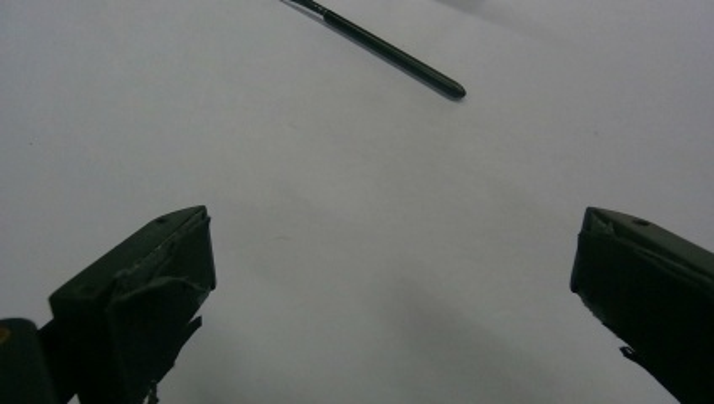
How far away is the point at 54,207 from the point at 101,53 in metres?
0.111

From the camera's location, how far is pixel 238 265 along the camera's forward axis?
0.162 m

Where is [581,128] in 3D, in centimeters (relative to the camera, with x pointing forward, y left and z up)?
(18.4, -11.4, 3.7)

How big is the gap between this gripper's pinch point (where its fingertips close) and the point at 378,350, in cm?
6.1

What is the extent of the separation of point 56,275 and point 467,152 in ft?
0.658

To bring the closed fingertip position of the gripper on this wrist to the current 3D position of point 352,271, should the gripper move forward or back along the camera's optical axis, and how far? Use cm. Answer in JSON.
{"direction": "forward", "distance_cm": 4.6}

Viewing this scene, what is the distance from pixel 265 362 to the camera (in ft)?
0.472

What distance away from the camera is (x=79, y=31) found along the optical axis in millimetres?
243

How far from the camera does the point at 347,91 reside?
204 mm

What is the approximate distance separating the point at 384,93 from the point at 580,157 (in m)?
0.104

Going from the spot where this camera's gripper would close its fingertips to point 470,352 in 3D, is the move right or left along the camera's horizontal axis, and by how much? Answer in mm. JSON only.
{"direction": "right", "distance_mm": 35}

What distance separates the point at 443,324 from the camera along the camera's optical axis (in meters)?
0.146

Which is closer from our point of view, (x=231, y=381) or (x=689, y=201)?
(x=231, y=381)

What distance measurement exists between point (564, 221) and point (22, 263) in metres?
0.249

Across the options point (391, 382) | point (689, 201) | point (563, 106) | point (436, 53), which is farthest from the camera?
point (436, 53)

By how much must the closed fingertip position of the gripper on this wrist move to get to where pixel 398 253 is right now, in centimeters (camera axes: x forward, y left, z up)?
(4.8, -0.9, -1.6)

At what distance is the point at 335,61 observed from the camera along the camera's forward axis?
21.5 centimetres

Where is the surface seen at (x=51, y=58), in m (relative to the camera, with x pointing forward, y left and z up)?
(0.232, 0.195, 0.092)

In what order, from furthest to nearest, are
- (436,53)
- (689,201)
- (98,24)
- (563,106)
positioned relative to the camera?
(98,24), (436,53), (563,106), (689,201)

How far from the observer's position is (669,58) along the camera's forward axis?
20.2cm

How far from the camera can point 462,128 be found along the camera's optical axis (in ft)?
0.617

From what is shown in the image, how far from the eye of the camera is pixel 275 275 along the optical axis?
0.523 feet

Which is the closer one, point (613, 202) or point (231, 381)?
point (231, 381)

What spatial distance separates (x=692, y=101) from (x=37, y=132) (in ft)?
1.161

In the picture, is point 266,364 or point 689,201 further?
point 689,201

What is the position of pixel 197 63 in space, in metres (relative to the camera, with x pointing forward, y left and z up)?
(0.222, 0.097, 0.084)

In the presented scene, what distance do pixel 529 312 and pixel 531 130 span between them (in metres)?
0.092
